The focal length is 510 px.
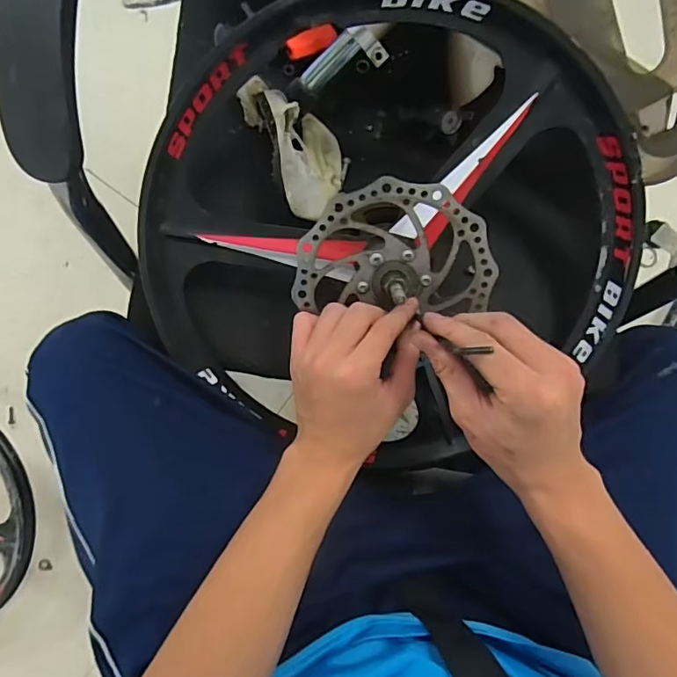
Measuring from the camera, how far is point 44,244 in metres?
0.933

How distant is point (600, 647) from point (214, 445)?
310 millimetres

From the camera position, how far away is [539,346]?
29.6 cm

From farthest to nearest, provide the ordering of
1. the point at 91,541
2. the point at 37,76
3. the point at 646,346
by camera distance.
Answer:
the point at 646,346
the point at 91,541
the point at 37,76

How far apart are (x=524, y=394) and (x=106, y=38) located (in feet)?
3.632

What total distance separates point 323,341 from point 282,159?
164 mm

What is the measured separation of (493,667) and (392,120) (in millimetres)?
469

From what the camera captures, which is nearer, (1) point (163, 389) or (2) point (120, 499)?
(2) point (120, 499)

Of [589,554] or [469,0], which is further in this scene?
[469,0]

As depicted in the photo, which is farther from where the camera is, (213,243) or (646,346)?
(646,346)

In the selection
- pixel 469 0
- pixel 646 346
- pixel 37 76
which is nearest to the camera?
pixel 37 76

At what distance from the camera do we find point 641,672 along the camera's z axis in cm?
29.6

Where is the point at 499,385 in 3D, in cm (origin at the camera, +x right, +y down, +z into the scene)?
(9.1, 2.7, 28.9)

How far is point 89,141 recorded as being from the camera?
1073 mm

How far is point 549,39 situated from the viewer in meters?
0.360

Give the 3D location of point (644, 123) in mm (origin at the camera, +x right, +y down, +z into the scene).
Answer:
(264, -186, 442)

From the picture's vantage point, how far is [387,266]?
39.2 centimetres

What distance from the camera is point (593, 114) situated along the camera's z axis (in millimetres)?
388

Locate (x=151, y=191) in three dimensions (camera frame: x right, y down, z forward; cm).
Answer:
(-14.9, -11.7, 40.8)

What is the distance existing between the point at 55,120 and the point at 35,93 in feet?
0.057

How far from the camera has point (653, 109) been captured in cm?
43.6

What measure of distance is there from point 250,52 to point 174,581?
0.401m

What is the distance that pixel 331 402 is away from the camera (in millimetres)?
354
